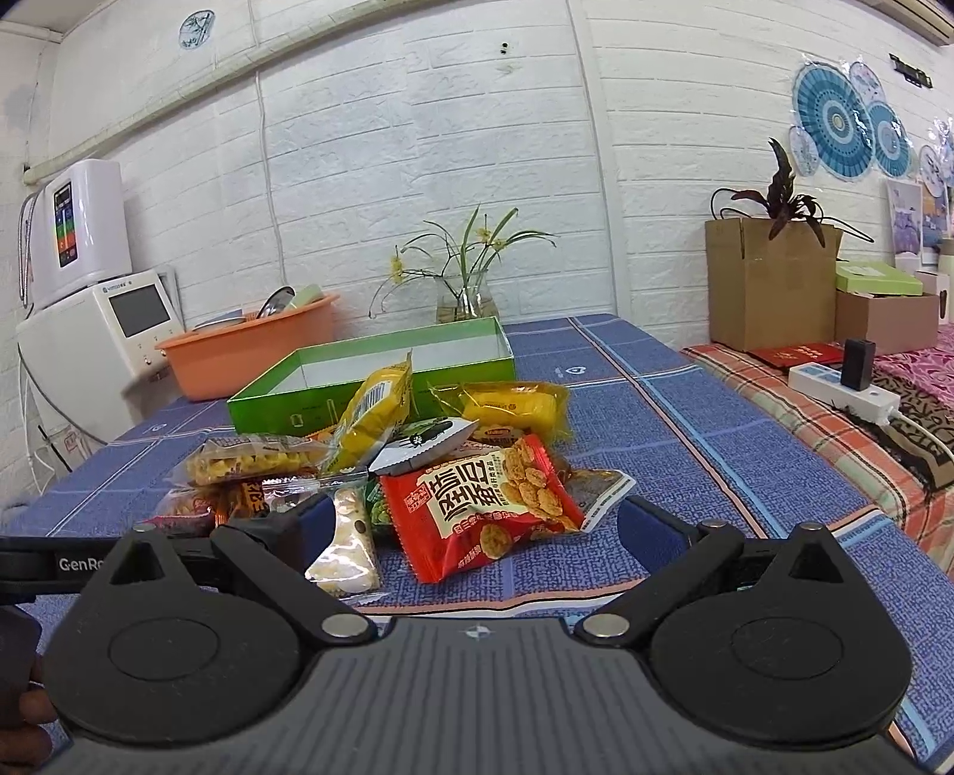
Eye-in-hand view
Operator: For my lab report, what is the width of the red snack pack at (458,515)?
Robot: 6.3 cm
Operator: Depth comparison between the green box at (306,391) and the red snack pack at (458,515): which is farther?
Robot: the green box
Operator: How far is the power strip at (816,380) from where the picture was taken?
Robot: 51.0 cm
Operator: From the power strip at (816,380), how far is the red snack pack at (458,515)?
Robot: 57.4 cm
